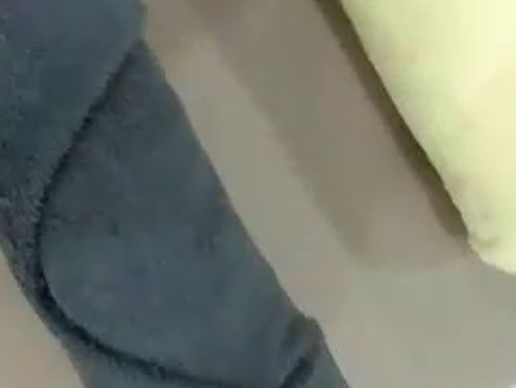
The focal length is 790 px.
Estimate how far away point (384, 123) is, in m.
0.33
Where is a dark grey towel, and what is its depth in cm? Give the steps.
Pixel: (107, 223)
Edges: (21, 285), (213, 170)
Size in the image = √((213 − 21)² + (285 − 170)²) = 224 px
True size ≈ 6.9 cm
Depth = focal length × true size ÷ size in the image = 790 × 6.9 ÷ 224 = 24.3 cm
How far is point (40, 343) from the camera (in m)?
0.29
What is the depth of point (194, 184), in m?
0.24
